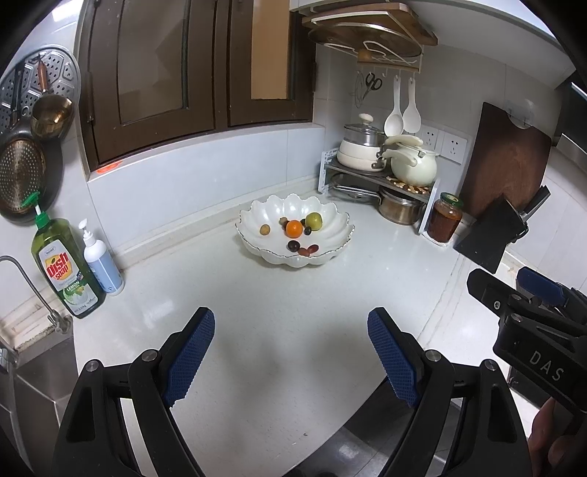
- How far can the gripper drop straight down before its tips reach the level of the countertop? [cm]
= 23.9
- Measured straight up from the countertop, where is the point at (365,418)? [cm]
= 0.0
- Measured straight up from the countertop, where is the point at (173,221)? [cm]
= 6.0
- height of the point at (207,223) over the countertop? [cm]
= 2.1
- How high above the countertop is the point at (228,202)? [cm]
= 5.3
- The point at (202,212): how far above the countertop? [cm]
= 5.3
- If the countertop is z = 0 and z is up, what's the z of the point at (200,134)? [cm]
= 26.0
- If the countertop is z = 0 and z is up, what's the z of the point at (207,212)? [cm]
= 5.0
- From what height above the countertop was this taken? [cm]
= 34.6
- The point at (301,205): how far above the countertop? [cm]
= 4.8
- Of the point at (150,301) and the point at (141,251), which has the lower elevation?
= point at (150,301)
